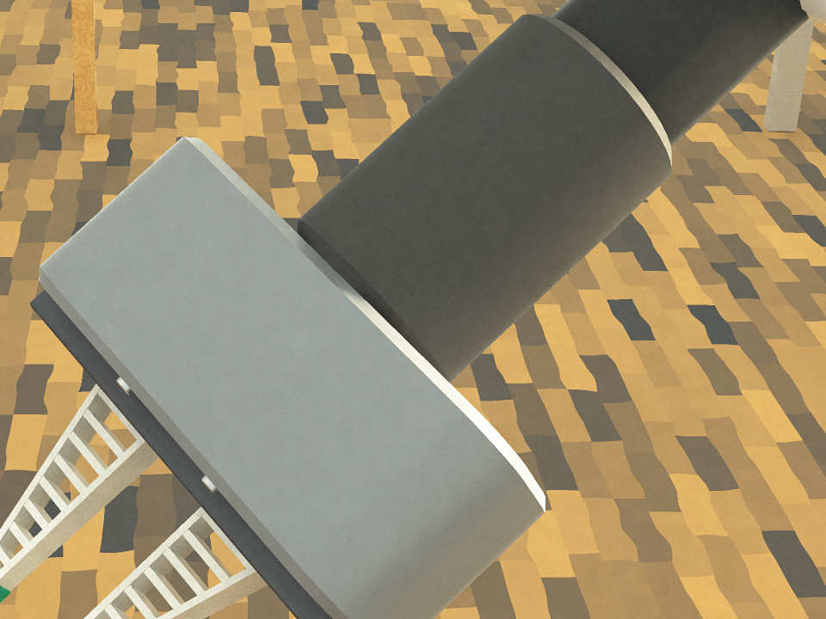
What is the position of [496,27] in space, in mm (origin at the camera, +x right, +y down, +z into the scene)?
(229, -779, 4627)

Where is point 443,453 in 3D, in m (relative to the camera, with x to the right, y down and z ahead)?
(0.006, 0.030, 0.344)

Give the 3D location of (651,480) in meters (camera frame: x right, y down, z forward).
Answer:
(0.357, 0.256, 2.514)

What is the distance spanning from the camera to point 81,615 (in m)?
2.134

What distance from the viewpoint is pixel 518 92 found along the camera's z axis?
1.225 feet

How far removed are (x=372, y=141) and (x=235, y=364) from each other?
11.197 feet

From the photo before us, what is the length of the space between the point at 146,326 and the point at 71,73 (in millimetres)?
3806

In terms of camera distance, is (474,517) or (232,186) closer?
(474,517)

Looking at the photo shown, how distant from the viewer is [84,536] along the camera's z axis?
2294 millimetres

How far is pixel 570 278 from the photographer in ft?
10.335

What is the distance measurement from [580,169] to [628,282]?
9.196 feet

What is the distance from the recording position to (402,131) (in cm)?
38.4

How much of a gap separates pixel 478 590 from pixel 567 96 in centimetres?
191.1

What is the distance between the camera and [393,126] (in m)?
3.851

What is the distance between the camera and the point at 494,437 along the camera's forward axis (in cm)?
34.6

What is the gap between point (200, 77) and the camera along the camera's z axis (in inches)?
160.92

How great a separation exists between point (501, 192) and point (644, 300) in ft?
9.005

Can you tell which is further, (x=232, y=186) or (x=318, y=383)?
(x=232, y=186)

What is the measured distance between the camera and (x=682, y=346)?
2921 mm

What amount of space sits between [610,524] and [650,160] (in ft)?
6.756
